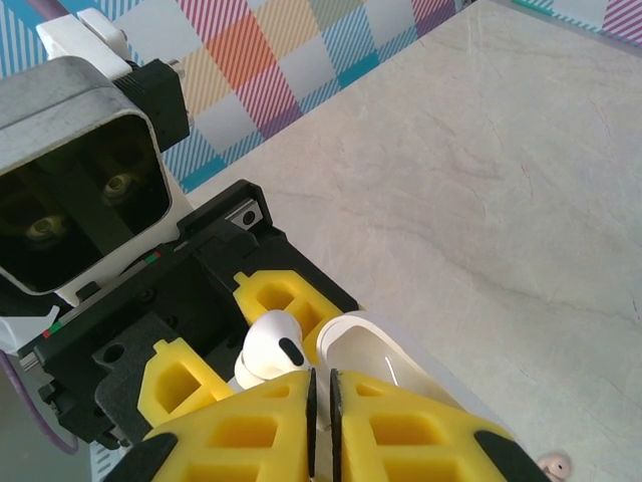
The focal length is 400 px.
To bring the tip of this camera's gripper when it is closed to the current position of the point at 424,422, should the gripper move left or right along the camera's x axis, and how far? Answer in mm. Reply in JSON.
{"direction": "right", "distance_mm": 18}

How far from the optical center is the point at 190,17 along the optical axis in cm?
55.6

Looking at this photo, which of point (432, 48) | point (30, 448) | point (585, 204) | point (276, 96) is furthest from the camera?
point (276, 96)

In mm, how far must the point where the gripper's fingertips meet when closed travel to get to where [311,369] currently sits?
6

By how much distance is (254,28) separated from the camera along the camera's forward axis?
0.60 meters

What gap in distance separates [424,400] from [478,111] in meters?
0.55

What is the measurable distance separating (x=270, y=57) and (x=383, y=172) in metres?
0.29

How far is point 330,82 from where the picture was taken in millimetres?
728

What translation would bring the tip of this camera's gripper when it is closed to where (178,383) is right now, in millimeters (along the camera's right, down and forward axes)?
(-40, 4, 17)

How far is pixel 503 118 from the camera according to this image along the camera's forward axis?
0.52 meters

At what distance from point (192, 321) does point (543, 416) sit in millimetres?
326

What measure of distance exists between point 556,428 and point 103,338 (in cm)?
35.8

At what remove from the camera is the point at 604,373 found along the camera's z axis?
13.15 inches

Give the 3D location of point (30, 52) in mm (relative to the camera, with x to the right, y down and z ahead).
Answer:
(-368, -244, 504)

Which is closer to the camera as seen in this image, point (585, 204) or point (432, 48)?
point (585, 204)

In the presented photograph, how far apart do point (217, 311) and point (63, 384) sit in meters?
0.06

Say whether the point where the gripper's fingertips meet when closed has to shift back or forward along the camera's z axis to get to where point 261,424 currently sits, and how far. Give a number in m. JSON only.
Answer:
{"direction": "back", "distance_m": 0.023}

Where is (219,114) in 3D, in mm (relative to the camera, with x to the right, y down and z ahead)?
(-166, -218, 674)

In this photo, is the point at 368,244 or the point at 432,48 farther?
the point at 432,48

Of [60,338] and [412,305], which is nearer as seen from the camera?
[60,338]

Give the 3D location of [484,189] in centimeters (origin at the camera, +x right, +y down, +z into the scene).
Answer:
(20.1, -6.4, 47.1)

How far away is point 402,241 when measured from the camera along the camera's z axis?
1.556 ft

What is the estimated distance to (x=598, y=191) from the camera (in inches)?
16.49

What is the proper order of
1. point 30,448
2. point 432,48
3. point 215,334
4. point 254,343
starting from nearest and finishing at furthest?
point 254,343, point 215,334, point 30,448, point 432,48

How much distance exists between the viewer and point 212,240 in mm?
145

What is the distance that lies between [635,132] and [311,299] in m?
0.50

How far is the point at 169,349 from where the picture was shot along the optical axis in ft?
0.37
